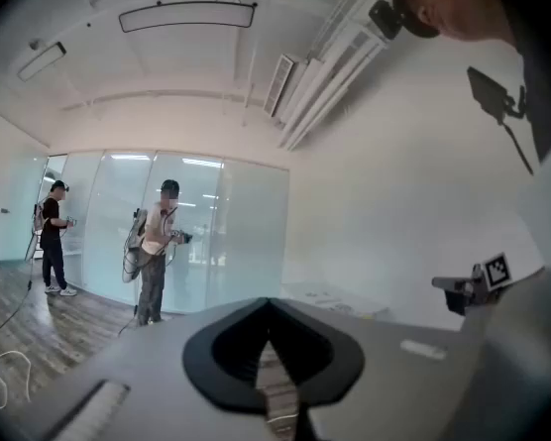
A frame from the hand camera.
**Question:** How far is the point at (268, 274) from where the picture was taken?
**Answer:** 2.05 m.

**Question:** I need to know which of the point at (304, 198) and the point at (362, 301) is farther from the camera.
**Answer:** The point at (304, 198).

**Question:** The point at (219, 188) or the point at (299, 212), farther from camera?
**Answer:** The point at (299, 212).

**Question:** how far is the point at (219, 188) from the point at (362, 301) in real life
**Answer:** 2.03 m.

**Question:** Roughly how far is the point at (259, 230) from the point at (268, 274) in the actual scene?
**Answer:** 0.64 m.

